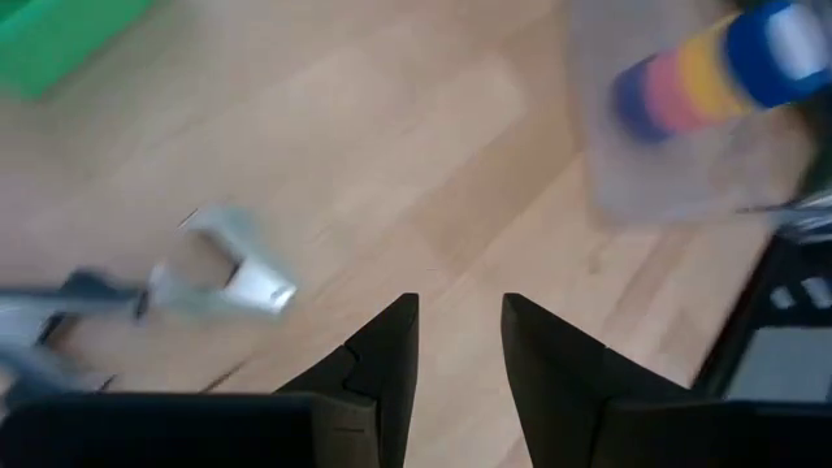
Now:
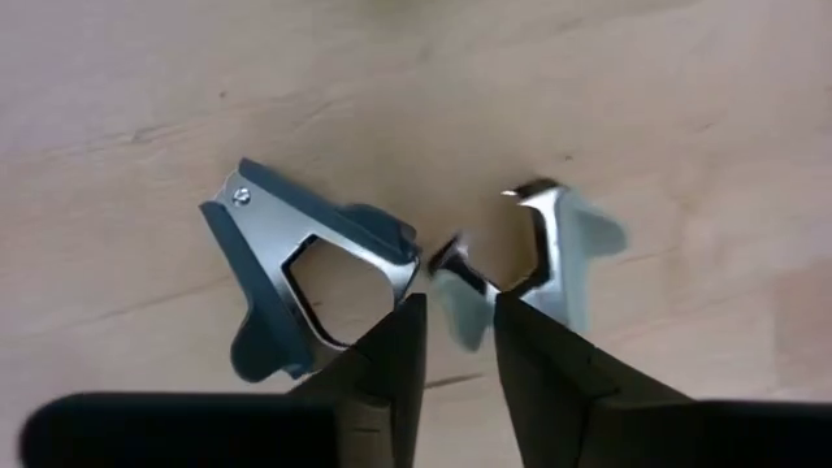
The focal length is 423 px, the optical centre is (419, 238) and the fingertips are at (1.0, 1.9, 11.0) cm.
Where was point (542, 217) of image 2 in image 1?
[213, 231]
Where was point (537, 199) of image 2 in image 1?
[201, 221]
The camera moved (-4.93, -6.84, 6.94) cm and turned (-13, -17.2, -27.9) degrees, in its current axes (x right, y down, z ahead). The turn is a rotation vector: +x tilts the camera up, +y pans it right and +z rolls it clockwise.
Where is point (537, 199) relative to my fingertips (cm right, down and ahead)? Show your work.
Same point in image 1: (201, 221)
Lens distortion: small
Without the rotation = (201, 221) rotated by (13, 17.2, 27.9) degrees = (386, 63)
Parallax in x = 386 - 537 = -151 px
Pixels from centre = 386 - 419 = -33 px
Depth = (focal length × move right - pixels from centre × move ahead) / parallax = (423 × (-4.93) - (-33) × 6.94) / (-151) = (-2085.39 - (-229.02)) / (-151) = -1856.37 / (-151) = 12.3 cm
Right of the camera = (x - centre x) × depth / focal length = (537 - 419) × 12.3 / 423 = 3.4 cm
Down from the camera = (y - centre y) × depth / focal length = (199 - 238) × 12.3 / 423 = -1.1 cm
From the fingertips = (right, down, depth) - fingertips = (3.4, -1.1, 12.3) - (1.0, 1.9, 11.0) = (2.4, -3.0, 1.3) cm
Between the fingers? no
